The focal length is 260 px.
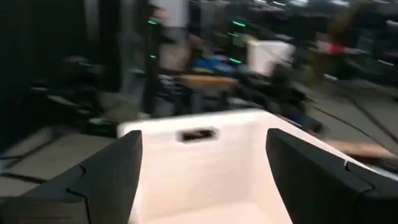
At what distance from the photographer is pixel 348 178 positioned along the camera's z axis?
70mm

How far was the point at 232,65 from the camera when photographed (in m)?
2.027

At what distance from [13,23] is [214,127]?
2.454m

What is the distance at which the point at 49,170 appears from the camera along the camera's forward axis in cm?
207.8

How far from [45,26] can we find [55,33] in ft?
0.430

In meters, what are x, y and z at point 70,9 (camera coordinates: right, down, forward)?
(-1.417, -1.133, 2.688)

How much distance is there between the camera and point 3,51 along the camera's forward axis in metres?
2.066

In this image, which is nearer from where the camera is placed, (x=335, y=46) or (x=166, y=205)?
(x=166, y=205)

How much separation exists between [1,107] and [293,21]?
3901 millimetres

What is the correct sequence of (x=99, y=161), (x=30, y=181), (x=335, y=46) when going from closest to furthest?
(x=99, y=161) < (x=30, y=181) < (x=335, y=46)

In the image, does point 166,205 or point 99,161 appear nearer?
point 99,161

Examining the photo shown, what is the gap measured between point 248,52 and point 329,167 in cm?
192.9

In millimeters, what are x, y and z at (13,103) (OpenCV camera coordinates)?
(-1690, -75, 2230)

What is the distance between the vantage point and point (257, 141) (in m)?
0.531

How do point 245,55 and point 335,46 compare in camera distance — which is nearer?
point 245,55

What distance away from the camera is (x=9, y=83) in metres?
2.164

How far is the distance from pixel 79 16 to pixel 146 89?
8.486 feet

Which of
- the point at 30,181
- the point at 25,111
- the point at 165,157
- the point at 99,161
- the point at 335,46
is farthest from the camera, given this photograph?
the point at 335,46

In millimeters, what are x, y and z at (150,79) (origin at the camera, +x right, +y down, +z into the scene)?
(-151, -101, 788)

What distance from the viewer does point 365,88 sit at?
13.318 feet

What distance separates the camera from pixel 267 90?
660 mm

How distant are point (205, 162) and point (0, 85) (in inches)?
93.09

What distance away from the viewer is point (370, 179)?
2.68 inches
